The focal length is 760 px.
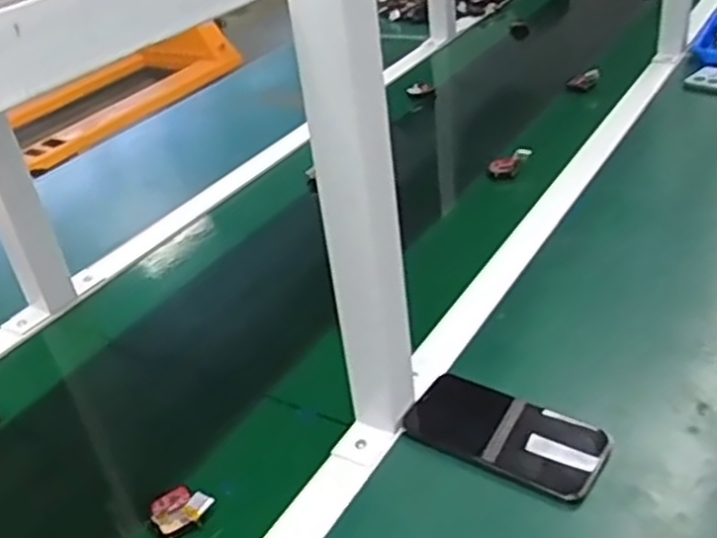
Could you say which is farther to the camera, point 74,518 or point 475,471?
point 74,518

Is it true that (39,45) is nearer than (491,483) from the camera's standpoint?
Yes

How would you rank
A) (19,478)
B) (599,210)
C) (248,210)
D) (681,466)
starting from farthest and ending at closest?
(19,478) → (599,210) → (248,210) → (681,466)

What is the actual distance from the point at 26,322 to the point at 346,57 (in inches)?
20.99

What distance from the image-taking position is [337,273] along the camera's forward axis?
1.857ft

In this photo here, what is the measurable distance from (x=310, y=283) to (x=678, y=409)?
0.34 m

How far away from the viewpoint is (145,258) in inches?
33.83

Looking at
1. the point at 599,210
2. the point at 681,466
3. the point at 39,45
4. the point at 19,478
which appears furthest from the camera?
the point at 19,478

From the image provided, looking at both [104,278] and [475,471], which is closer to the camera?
[475,471]

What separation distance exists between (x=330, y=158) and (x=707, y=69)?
2.582 ft

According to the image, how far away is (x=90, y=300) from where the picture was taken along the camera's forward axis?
2.852 feet

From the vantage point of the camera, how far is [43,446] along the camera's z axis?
1078mm

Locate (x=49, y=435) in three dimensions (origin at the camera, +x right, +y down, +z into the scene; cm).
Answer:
(-43.6, 23.6, 108.0)

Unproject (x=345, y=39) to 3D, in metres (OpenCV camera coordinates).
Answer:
(-0.008, -0.137, 0.463)

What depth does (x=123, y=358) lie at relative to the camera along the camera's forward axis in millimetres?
814

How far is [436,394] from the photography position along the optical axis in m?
0.65

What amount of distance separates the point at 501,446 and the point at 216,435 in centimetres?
33.1

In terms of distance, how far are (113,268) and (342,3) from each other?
525 mm

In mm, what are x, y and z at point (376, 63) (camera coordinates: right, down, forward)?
(11, -128, 484)

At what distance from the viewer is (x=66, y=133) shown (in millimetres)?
2739

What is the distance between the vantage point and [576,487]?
56.6 centimetres

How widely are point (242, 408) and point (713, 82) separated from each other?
0.78 metres

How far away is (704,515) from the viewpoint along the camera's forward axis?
0.53m
